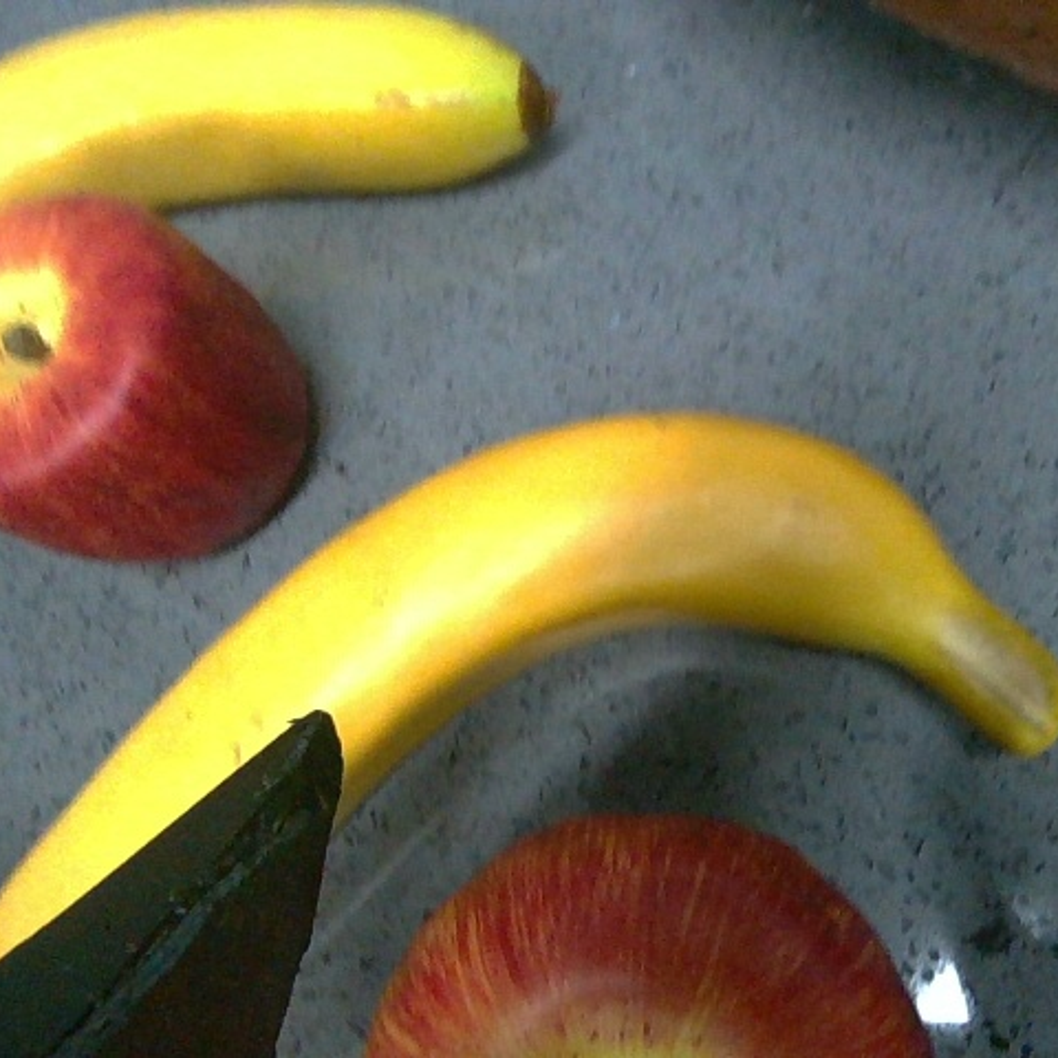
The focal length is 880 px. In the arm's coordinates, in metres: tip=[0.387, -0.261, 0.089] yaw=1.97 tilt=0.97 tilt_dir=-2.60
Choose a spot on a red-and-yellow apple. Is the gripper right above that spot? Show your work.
Red-and-yellow apple: pixel (111, 397)
Going straight down, the gripper lands at: (727, 809)
Offset right in the picture ≈ -0.097 m
Offset up in the picture ≈ 0.059 m
Picture right, in the arm's axes = (cos(yaw), sin(yaw)) = (cos(1.97), sin(1.97)) = (-0.389, 0.921)
Picture up, in the arm's axes = (-sin(yaw), cos(yaw)) = (-0.921, -0.389)
Move = offset right × picture right + offset up × picture up = -0.097 × (-0.389, 0.921) + 0.059 × (-0.921, -0.389) = (-0.017, -0.112) m
New position = tip + move = (0.387, -0.261) + (-0.017, -0.112) = (0.370, -0.373) m
Length of the move = √((-0.017)² + (-0.112)²) = 0.113 m
Lined up (within 0.02 m)? 0.113 ≥ 0.02, so no
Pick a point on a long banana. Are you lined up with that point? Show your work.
Long banana: pixel (576, 530)
Going straight down, the gripper lands at: (727, 809)
Offset right in the picture ≈ -0.020 m
Offset up in the picture ≈ 0.039 m
Picture right, in the arm's axes = (cos(yaw), sin(yaw)) = (cos(1.97), sin(1.97)) = (-0.389, 0.921)
Picture up, in the arm's axes = (-sin(yaw), cos(yaw)) = (-0.921, -0.389)
Move = offset right × picture right + offset up × picture up = -0.020 × (-0.389, 0.921) + 0.039 × (-0.921, -0.389) = (-0.028, -0.034) m
New position = tip + move = (0.387, -0.261) + (-0.028, -0.034) = (0.359, -0.295) m
Length of the move = √((-0.028)² + (-0.034)²) = 0.044 m
Lined up (within 0.02 m)? 0.044 ≥ 0.02, so no
